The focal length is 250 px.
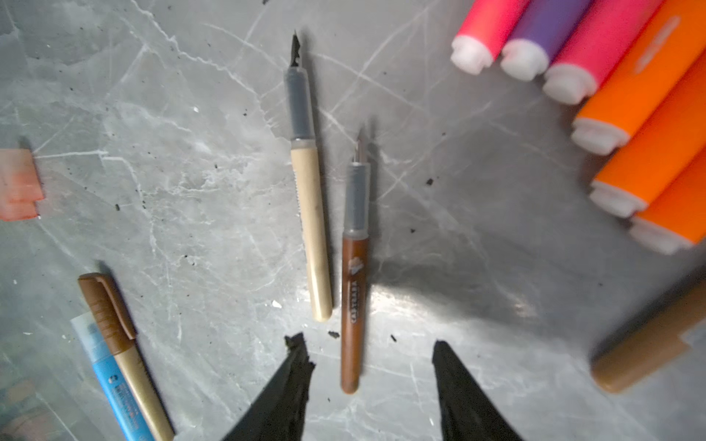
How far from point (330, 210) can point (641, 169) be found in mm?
110

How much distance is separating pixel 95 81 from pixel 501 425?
25.1cm

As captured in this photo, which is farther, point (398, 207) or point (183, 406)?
point (183, 406)

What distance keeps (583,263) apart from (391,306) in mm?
79

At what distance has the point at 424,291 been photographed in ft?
0.38

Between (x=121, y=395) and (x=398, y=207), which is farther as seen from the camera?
(x=121, y=395)

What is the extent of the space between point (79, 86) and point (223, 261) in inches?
5.45

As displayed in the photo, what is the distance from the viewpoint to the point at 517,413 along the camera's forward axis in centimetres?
11.3

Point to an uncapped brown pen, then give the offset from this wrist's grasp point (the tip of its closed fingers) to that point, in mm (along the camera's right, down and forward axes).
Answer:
(353, 274), offset (-5, -25, 18)

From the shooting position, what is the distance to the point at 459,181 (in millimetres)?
102

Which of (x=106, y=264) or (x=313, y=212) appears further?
(x=106, y=264)

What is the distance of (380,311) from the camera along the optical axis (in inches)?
4.88

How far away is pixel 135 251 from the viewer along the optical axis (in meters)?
0.17

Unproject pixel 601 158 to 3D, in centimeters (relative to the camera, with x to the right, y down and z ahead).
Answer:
(8.3, -1.8, 8.7)

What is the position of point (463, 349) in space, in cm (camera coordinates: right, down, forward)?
(4.6, 5.8, 11.5)

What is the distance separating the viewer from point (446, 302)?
113 millimetres

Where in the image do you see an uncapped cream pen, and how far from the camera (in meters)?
[309, 229], 0.119 meters

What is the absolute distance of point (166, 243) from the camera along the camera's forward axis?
160mm

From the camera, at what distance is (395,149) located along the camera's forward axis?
4.19 inches
